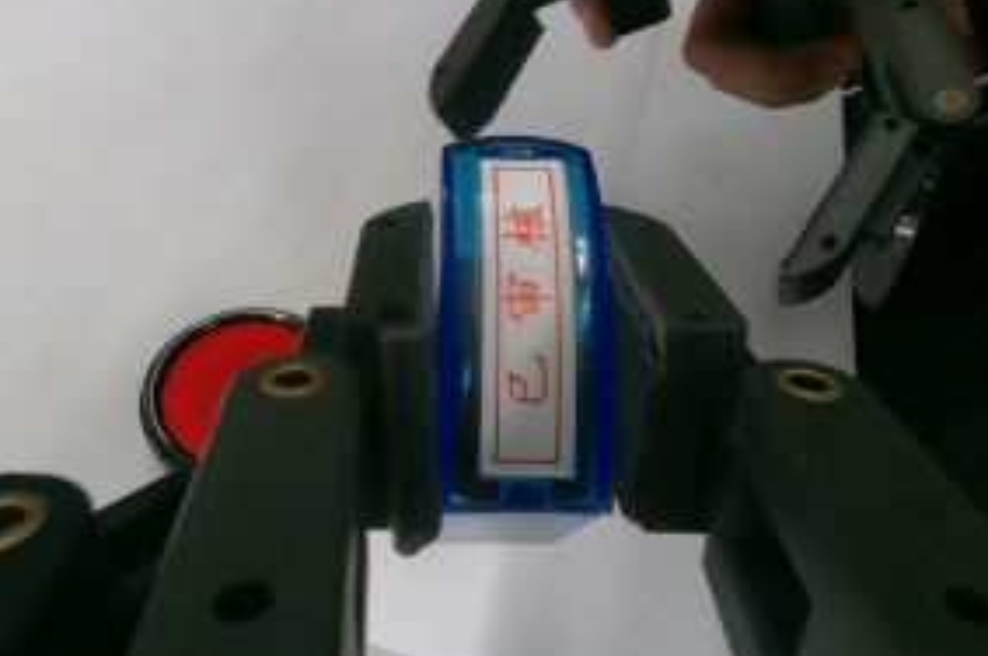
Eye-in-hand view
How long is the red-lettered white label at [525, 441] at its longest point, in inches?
Probably 1.7 in.
